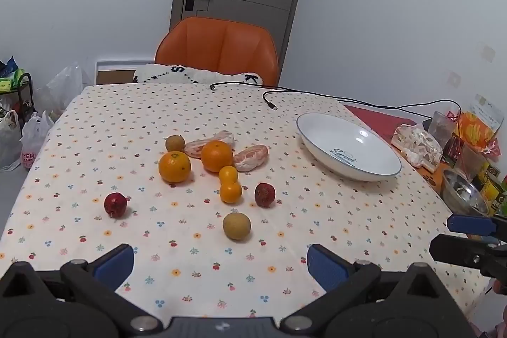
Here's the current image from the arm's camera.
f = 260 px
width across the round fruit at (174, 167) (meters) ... 0.037
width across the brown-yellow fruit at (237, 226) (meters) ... 0.027
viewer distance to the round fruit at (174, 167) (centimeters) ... 29.1
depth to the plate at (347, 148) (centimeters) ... 45.6
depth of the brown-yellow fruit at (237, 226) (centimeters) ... 24.5
